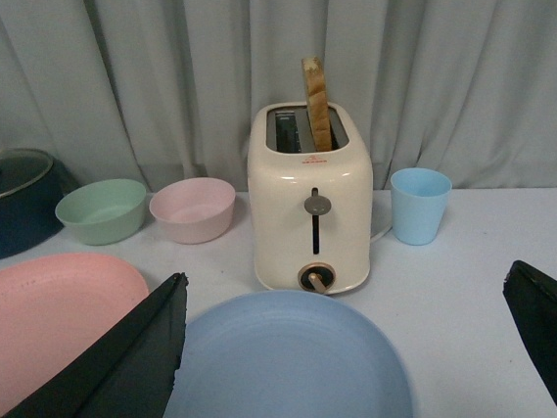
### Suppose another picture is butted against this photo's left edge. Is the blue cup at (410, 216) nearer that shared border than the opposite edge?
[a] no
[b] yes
a

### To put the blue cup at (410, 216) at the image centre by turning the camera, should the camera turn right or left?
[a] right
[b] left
a

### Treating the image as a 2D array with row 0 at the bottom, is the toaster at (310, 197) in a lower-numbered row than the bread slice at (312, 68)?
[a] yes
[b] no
a

